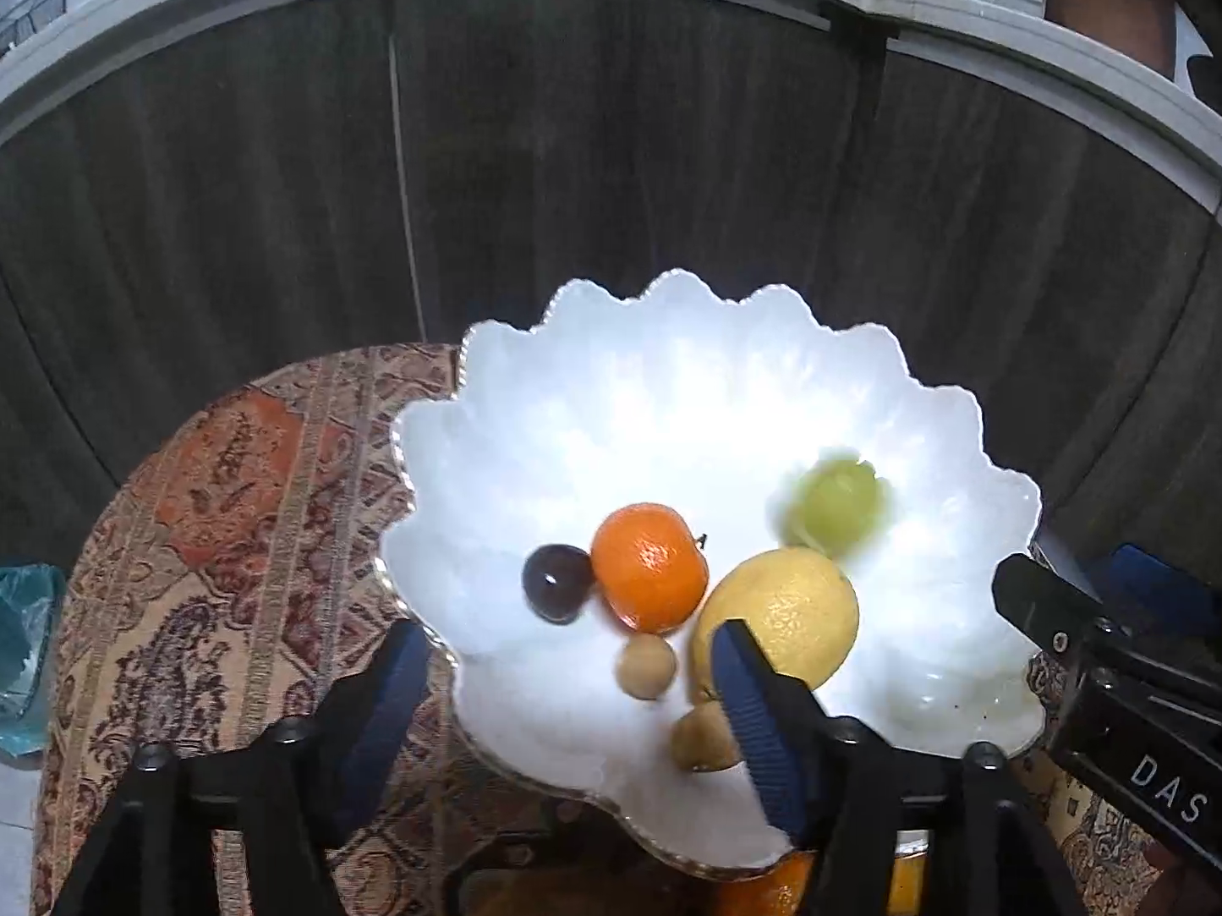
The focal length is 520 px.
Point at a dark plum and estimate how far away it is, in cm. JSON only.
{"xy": [557, 583], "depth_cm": 18.8}
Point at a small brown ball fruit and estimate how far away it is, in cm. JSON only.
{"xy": [648, 665], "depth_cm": 17.0}
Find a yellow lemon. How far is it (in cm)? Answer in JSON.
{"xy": [781, 615], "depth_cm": 15.2}
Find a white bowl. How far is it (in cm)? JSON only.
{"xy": [659, 392], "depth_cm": 27.4}
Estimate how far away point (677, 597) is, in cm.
17.4
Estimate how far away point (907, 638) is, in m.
0.19
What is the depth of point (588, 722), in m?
0.17
